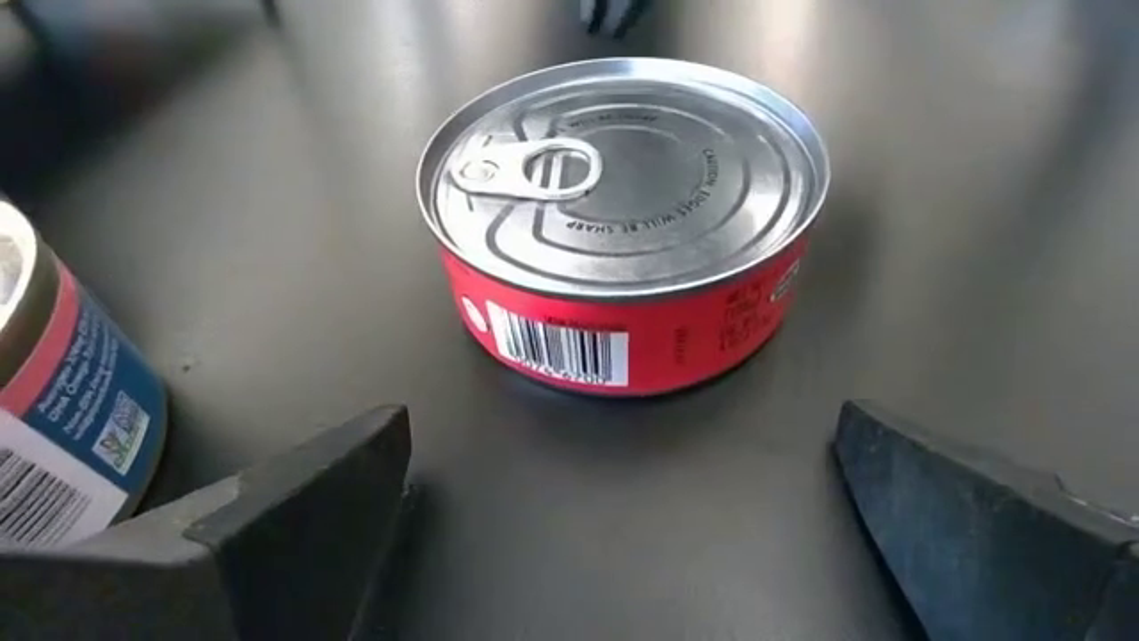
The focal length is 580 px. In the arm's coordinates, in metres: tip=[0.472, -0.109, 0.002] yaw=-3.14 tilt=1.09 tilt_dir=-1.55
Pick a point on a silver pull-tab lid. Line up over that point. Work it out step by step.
Silver pull-tab lid: pixel (622, 225)
Spot straight below the gripper: (626, 444)
Error right in the picture ≈ 0.000 m
Error up in the picture ≈ 0.029 m
Picture right, in the arm's axes = (cos(yaw), sin(yaw)) = (cos(-3.14), sin(-3.14)) = (-1.000, -0.002)
Picture up, in the arm's axes = (-sin(yaw), cos(yaw)) = (0.002, -1.000)
Move = error right × picture right + error up × picture up = 0.000 × (-1.000, -0.002) + 0.029 × (0.002, -1.000) = (0.000, -0.029) m
Target = tip + move = (0.472, -0.109) + (0.000, -0.029) = (0.472, -0.138) m
Length of the move = √(0.000² + (-0.029)²) = 0.029 m
Lined up to begin with (within 0.02 m)? 0.029 ≥ 0.02, so no
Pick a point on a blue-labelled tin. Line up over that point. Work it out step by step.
Blue-labelled tin: pixel (52, 410)
Spot straight below the gripper: (626, 444)
Error right in the picture ≈ -0.091 m
Error up in the picture ≈ -0.010 m, ignoring height (the point only appears above the landing spot because of the viewpoint)
Picture right, in the arm's axes = (cos(yaw), sin(yaw)) = (cos(-3.14), sin(-3.14)) = (-1.000, -0.002)
Picture up, in the arm's axes = (-sin(yaw), cos(yaw)) = (0.002, -1.000)
Move = error right × picture right + error up × picture up = -0.091 × (-1.000, -0.002) + (-0.010) × (0.002, -1.000) = (0.091, 0.010) m
Target = tip + move = (0.472, -0.109) + (0.091, 0.010) = (0.563, -0.099) m
Length of the move = √(0.091² + 0.010²) = 0.092 m
Lined up to begin with (within 0.02 m)? 0.092 ≥ 0.02, so no
